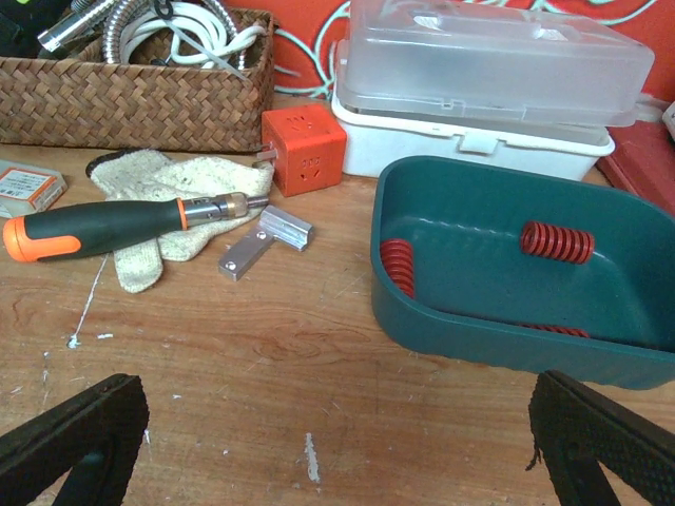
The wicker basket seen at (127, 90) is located 35.7 centimetres from the end effector's fingertips.
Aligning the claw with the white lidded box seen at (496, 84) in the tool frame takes 13.0 centimetres right and 4.3 centimetres up.
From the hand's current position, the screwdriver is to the left.
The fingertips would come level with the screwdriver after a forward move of 19.9 centimetres.
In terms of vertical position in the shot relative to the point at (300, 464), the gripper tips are further up.
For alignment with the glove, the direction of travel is left.
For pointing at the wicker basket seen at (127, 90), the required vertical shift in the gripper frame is up.
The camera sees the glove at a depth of 35.4 centimetres.
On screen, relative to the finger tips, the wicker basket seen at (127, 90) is higher.
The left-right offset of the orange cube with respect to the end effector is 3.2 centimetres left.
